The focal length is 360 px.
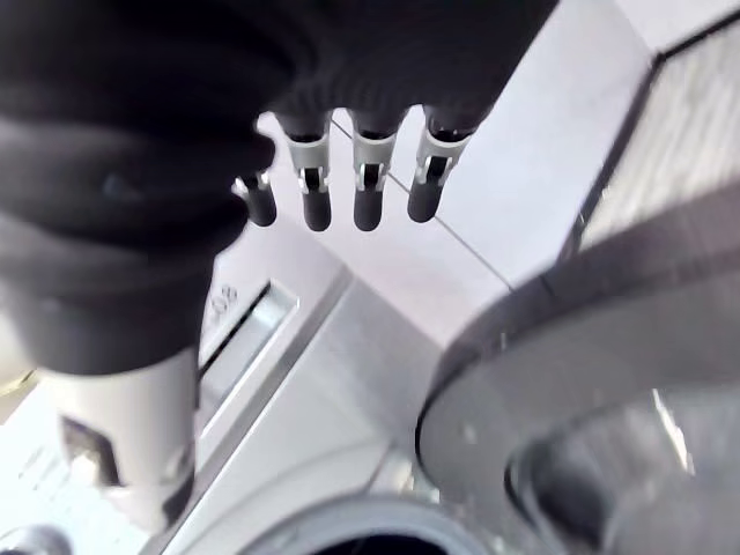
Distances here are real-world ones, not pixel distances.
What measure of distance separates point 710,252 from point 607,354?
0.047m

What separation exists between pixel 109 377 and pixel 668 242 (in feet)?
0.482

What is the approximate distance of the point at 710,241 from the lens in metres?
0.100

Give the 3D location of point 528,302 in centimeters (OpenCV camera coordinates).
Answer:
(6.7, 0.2, 14.6)

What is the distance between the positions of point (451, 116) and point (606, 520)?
26.6 centimetres

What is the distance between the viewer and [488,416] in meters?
0.191

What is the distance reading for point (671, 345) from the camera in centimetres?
11.9

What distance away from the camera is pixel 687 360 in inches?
4.71

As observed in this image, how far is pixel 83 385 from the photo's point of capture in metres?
0.062

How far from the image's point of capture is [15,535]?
24.2cm

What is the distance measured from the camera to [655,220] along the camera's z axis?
0.114 m

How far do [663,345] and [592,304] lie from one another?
0.084ft

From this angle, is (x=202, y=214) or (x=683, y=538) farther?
(x=683, y=538)

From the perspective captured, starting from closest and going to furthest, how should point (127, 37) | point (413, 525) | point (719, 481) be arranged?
point (127, 37) → point (719, 481) → point (413, 525)

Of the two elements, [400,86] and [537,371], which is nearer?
[400,86]

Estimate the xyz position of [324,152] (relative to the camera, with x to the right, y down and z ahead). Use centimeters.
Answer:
(-1.6, -6.3, 15.6)

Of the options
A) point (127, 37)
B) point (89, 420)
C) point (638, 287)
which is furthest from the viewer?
point (638, 287)

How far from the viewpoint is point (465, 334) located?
17.8cm

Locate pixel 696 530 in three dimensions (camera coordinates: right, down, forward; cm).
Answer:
(18.9, 13.1, 20.1)

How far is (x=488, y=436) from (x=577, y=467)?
65 mm

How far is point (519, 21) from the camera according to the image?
6.6 cm

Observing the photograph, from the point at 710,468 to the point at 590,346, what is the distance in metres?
0.125

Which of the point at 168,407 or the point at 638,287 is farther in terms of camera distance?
the point at 638,287
